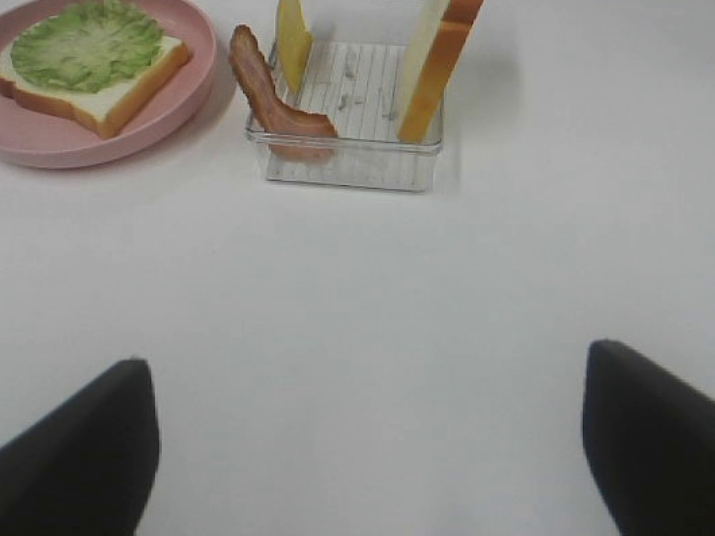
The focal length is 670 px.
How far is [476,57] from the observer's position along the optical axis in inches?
22.36

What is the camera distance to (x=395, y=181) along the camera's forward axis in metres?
0.472

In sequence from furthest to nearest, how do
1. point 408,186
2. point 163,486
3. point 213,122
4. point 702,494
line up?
point 213,122, point 408,186, point 163,486, point 702,494

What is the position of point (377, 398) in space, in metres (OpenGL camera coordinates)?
(0.011, -0.073, -0.384)

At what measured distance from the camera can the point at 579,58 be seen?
0.566 metres

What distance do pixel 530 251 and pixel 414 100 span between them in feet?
0.429

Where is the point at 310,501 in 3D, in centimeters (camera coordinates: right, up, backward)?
(-2.4, -11.8, -35.3)

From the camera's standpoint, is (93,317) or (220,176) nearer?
(93,317)

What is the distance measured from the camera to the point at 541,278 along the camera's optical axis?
17.01 inches

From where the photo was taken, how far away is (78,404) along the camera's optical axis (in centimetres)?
10.0

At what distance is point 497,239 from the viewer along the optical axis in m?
0.451

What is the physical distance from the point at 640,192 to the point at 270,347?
0.280 meters

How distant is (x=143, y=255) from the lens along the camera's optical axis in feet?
1.462

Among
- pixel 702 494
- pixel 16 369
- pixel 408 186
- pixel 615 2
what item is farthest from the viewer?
pixel 615 2

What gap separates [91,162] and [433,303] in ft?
0.861

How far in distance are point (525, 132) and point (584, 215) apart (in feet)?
0.288

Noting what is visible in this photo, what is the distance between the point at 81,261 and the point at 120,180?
73 mm

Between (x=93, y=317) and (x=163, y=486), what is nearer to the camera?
(x=163, y=486)

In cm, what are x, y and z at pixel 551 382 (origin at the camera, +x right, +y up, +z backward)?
(11.0, -6.5, -38.9)

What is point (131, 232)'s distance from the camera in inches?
18.00

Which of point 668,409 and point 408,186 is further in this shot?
point 408,186

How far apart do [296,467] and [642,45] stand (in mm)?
460

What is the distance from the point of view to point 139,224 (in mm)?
462
